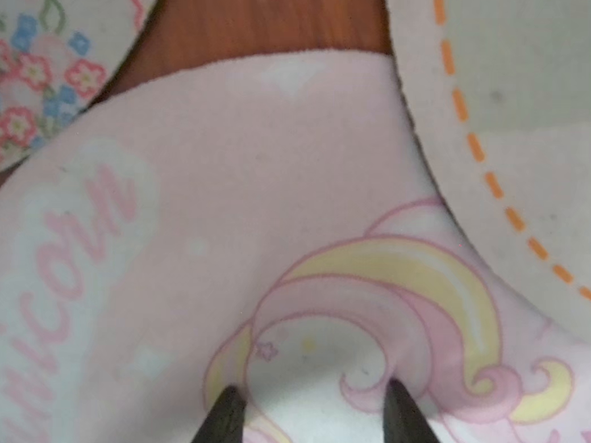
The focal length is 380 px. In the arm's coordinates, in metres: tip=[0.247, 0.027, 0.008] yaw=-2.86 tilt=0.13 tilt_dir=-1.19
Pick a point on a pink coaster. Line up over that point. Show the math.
Pink coaster: at (222, 239)
Spot straight below the gripper: (319, 405)
Gap right in the image ≈ -0.021 m
Gap up in the image ≈ 0.043 m
Image right, in the arm's axes = (cos(yaw), sin(yaw)) = (cos(-2.86), sin(-2.86)) = (-0.961, -0.278)
Image up, in the arm's axes = (-sin(yaw), cos(yaw)) = (0.278, -0.961)
Move = gap right × image right + gap up × image up = -0.021 × (-0.961, -0.278) + 0.043 × (0.278, -0.961) = (0.032, -0.035) m
New position = tip + move = (0.247, 0.027) + (0.032, -0.035) = (0.279, -0.008) m
Length of the move = √(0.032² + (-0.035)²) = 0.047 m
Lined up before the move (within 0.02 m)? 0.047 ≥ 0.02, so no
